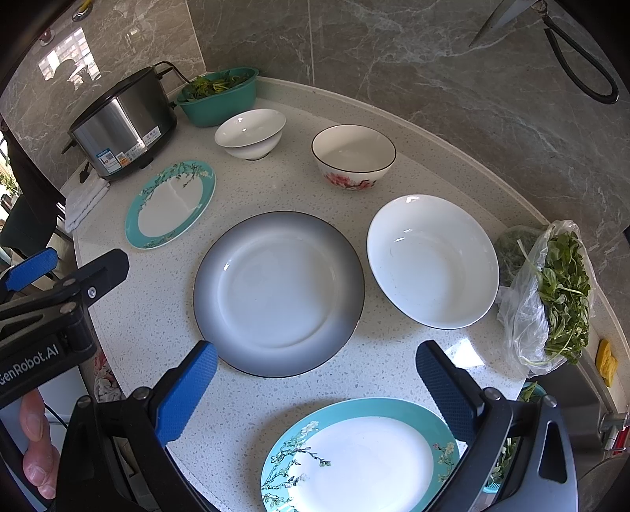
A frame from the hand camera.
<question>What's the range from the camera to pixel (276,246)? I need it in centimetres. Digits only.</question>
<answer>29.1</answer>
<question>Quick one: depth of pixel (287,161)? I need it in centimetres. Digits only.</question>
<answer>35.9</answer>
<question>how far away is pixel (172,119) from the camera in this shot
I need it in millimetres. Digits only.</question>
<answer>388</answer>
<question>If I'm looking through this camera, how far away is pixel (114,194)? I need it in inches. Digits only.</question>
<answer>14.2</answer>
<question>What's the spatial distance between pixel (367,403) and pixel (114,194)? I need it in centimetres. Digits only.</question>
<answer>58.0</answer>
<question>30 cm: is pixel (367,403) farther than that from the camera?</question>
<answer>No</answer>
